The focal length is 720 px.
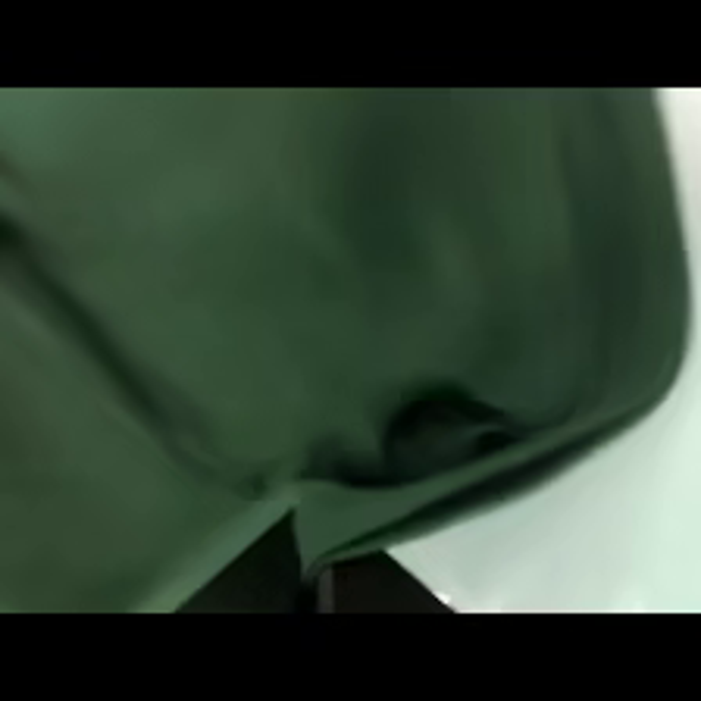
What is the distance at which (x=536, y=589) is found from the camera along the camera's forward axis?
9.74 inches

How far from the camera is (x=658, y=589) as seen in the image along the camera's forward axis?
221 mm

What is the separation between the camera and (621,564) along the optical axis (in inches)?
8.91

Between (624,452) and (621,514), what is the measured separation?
21 millimetres

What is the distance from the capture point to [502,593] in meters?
0.26

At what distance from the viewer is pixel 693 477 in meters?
0.21

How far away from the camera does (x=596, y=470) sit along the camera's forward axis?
8.83 inches

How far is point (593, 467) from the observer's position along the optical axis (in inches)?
8.84

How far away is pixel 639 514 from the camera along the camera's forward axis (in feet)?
0.72

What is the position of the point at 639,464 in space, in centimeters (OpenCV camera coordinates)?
(10.0, 2.3, 21.5)

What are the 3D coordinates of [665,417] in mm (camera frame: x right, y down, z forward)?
(104, 8, 207)

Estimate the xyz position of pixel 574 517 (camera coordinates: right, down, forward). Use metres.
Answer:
(0.088, 0.042, 0.233)

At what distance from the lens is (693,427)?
7.99 inches
